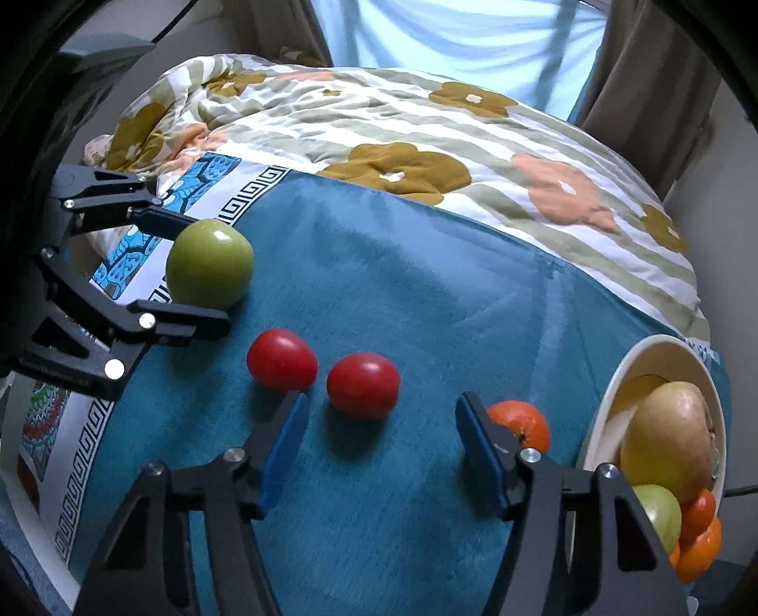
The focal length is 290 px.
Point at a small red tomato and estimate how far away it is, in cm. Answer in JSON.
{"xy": [280, 360], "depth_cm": 12.6}
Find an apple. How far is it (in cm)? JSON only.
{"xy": [212, 259], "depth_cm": 12.8}
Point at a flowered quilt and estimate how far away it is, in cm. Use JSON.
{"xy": [467, 150], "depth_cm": 53.9}
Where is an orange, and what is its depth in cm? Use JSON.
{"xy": [519, 415], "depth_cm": 11.2}
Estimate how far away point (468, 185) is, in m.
0.497
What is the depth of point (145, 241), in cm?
18.9
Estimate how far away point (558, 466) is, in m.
0.066
